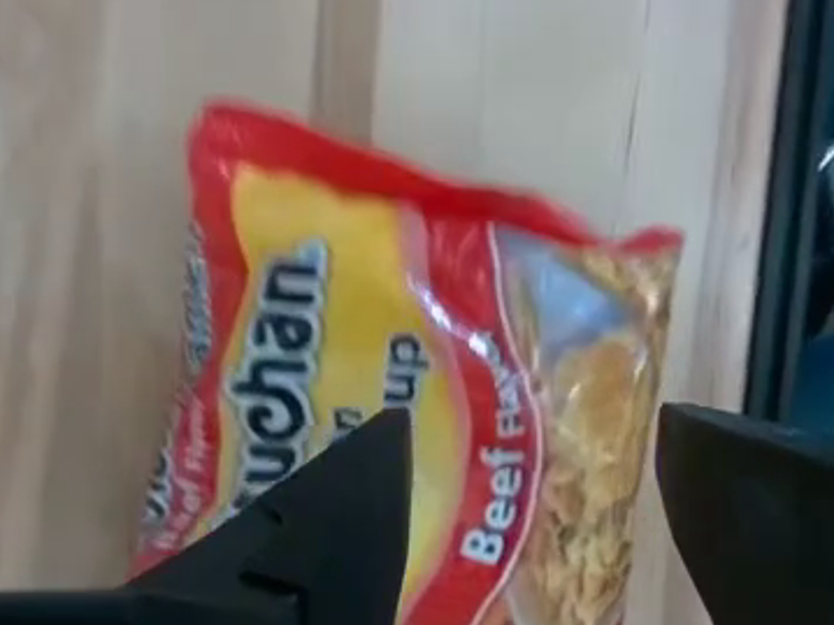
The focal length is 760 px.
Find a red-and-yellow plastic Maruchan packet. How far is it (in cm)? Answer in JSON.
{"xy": [403, 289], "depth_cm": 15.1}
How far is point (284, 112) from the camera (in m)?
0.174
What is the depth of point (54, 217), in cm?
15.5
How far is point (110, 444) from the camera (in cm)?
16.3
